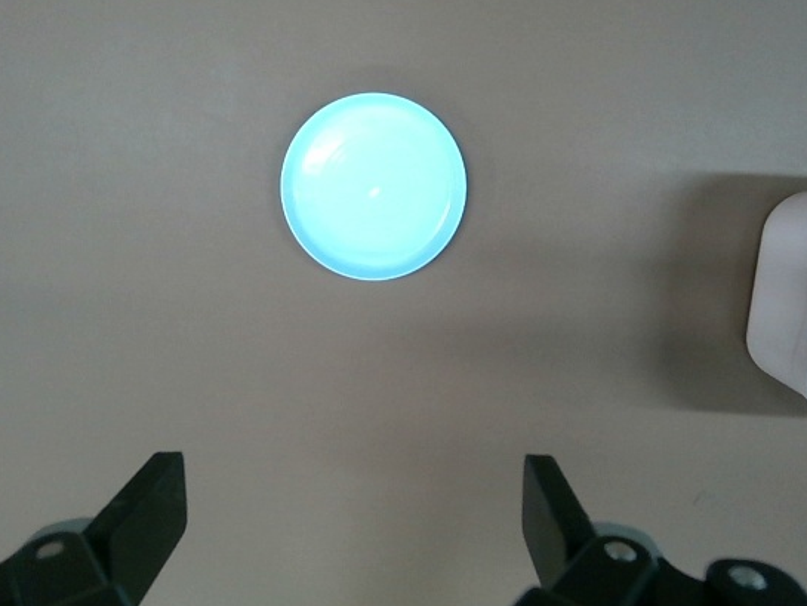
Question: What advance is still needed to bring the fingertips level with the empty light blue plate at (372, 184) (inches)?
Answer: 17.1 in

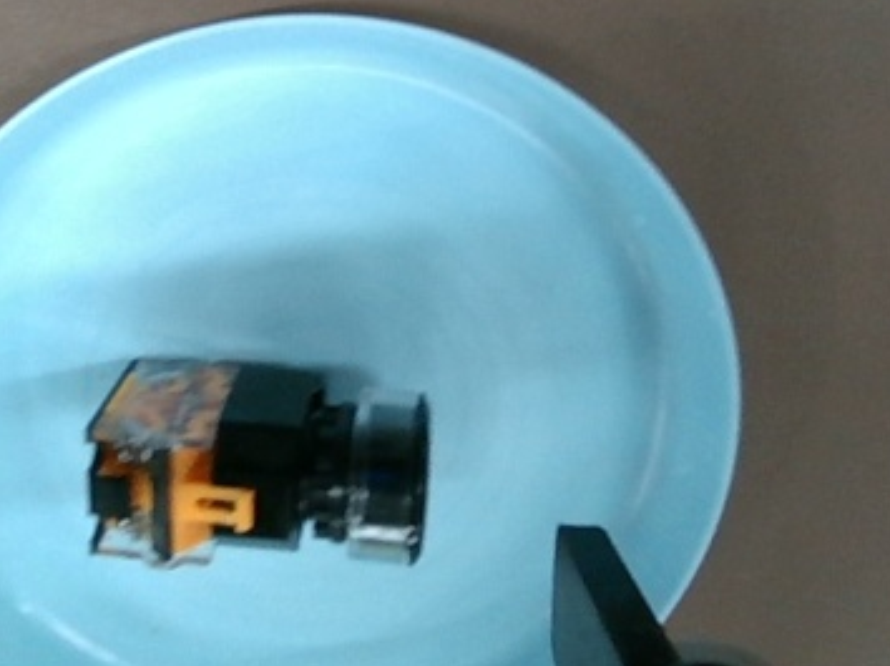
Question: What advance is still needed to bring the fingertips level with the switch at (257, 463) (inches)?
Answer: 0.9 in

